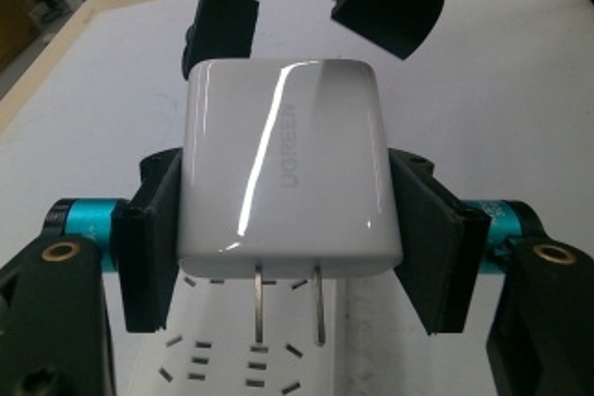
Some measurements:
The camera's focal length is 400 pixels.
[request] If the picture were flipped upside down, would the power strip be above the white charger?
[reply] Yes
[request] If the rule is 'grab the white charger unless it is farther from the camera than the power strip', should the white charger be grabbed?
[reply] Yes
